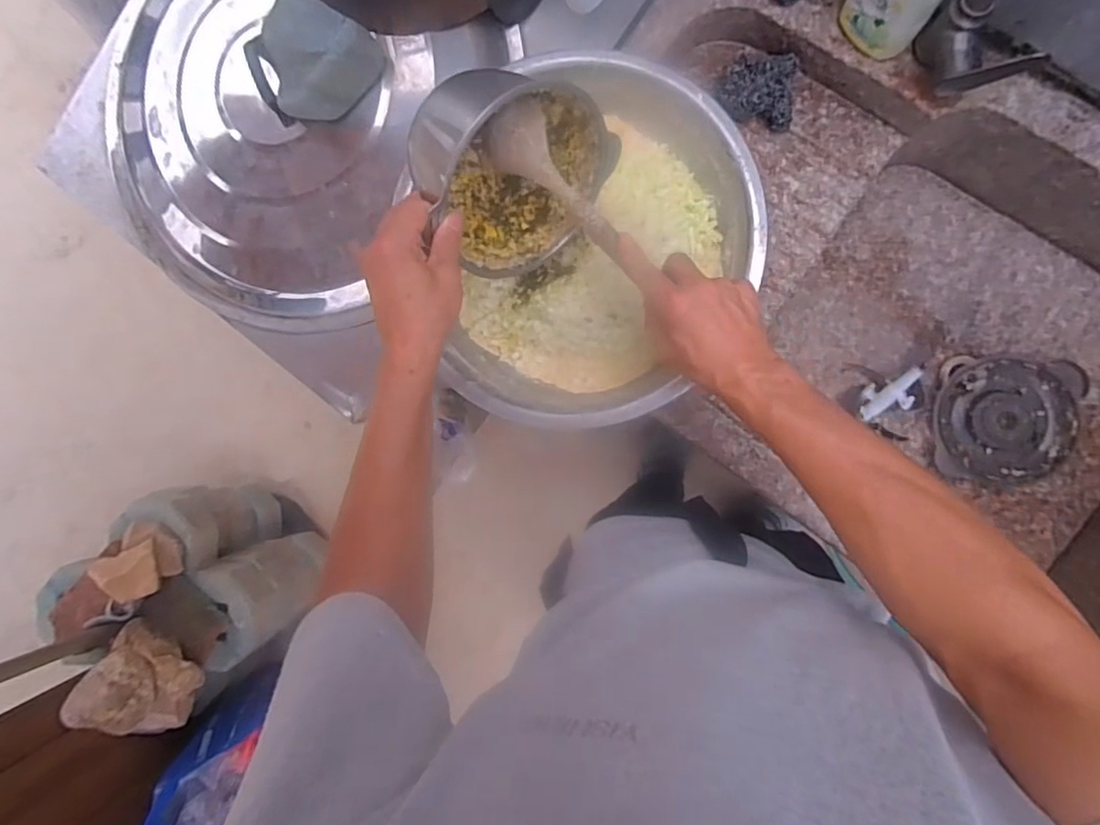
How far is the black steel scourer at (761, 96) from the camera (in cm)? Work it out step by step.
Edges: (712, 93), (794, 93)
True size: about 9.9 cm
Size in the image = 794 - 712 = 82 px
Focal length: about 590 px
Depth = focal length * true size / size in the image = 590 * 9.9 / 82 = 71.2 cm
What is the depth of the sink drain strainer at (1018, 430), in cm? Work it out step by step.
Edges: (929, 421), (1078, 421)
True size: about 20.9 cm
Size in the image = 1078 - 929 = 149 px
Depth = focal length * true size / size in the image = 590 * 20.9 / 149 = 82.8 cm
